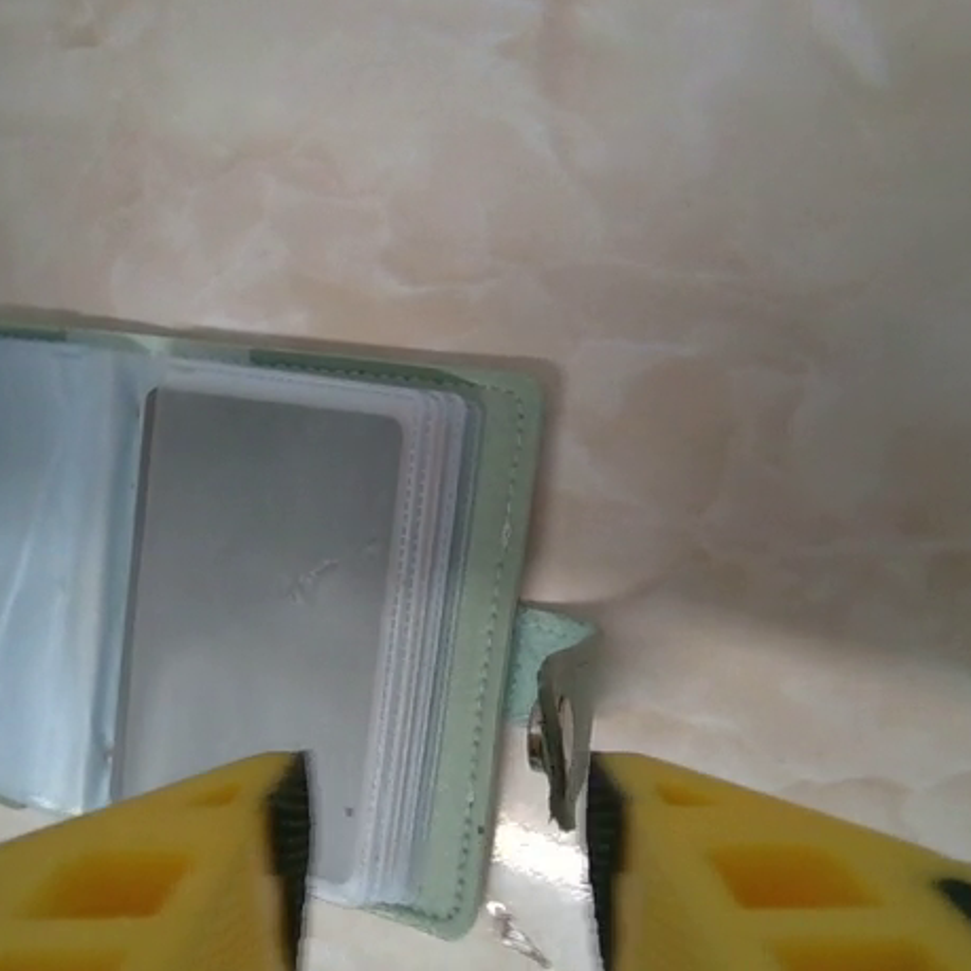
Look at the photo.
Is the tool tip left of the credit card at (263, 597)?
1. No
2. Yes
1. No
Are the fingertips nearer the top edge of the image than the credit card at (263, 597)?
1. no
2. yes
1. no
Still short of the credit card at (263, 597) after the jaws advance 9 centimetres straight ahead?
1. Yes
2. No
2. No
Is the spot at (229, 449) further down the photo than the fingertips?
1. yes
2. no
2. no
